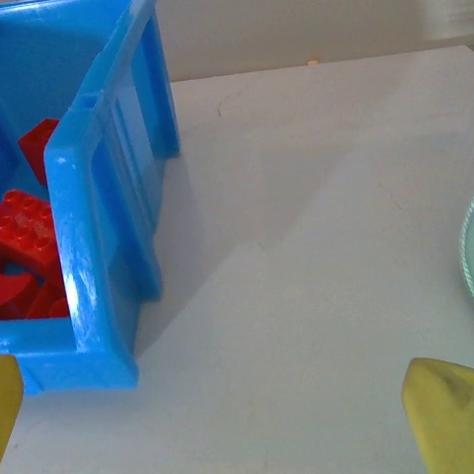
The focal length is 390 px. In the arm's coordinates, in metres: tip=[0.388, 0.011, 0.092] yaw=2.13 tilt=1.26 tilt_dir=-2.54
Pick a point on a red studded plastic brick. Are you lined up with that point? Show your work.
Red studded plastic brick: pixel (33, 143)
Going straight down, the gripper lands at: (237, 468)
Offset right in the picture ≈ -0.125 m
Offset up in the picture ≈ 0.186 m
Picture right, in the arm's axes = (cos(yaw), sin(yaw)) = (cos(2.13), sin(2.13)) = (-0.531, 0.848)
Picture up, in the arm's axes = (-sin(yaw), cos(yaw)) = (-0.848, -0.531)
Move = offset right × picture right + offset up × picture up = -0.125 × (-0.531, 0.848) + 0.186 × (-0.848, -0.531) = (-0.091, -0.205) m
Goal = tip + move = (0.388, 0.011) + (-0.091, -0.205) = (0.297, -0.194) m
Distance to move = √((-0.091)² + (-0.205)²) = 0.224 m
Lined up (within 0.02 m)? 0.224 ≥ 0.02, so no
